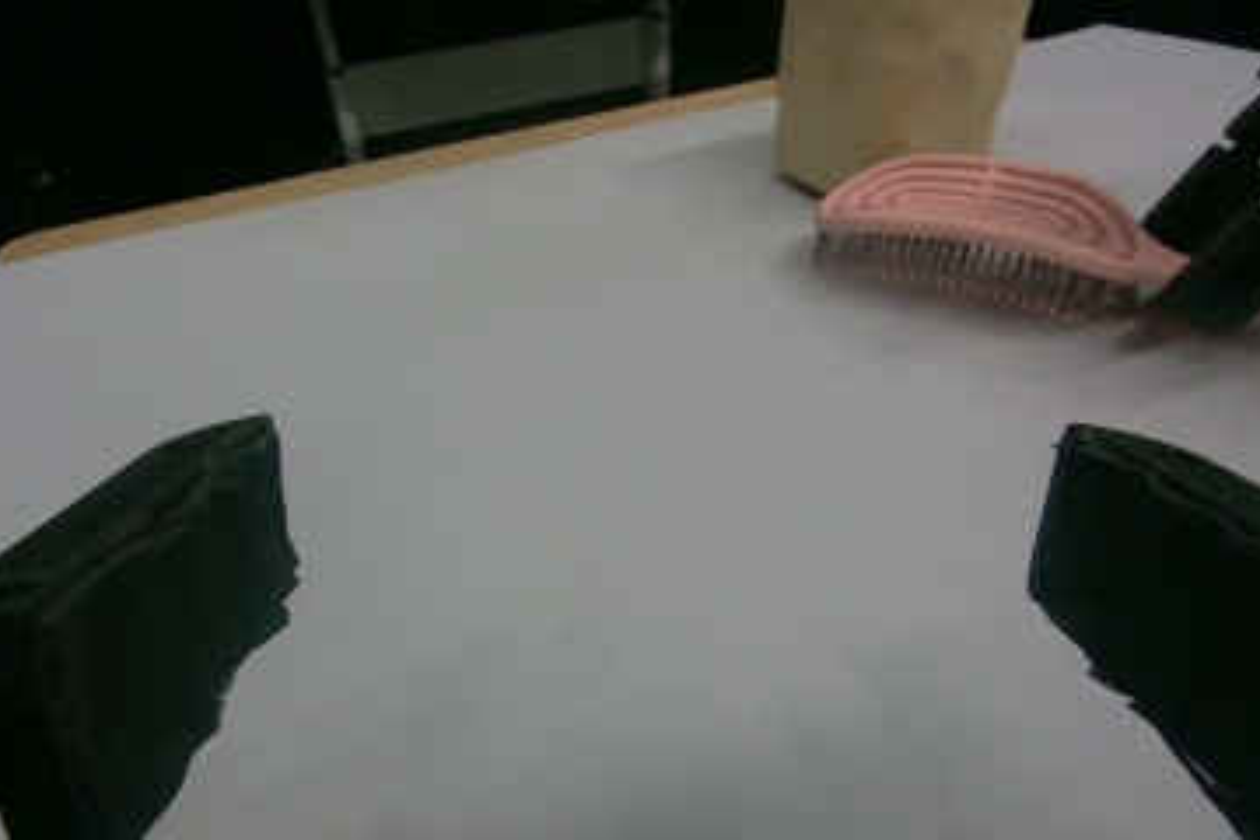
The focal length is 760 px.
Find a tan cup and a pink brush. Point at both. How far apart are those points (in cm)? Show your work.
Tan cup: at (894, 64), depth ≈ 30.9 cm
Pink brush: at (988, 232), depth ≈ 27.3 cm
Gap across the image ≈ 8.0 cm
Depth gap = 30.9 − 27.3 = 3.6 cm
Straight-line distance = √(gap across the image² + depth gap²) = √(8.0² + 3.6²) = 8.8 cm
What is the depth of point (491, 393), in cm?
26.4
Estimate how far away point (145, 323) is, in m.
0.32
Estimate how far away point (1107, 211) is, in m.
0.28
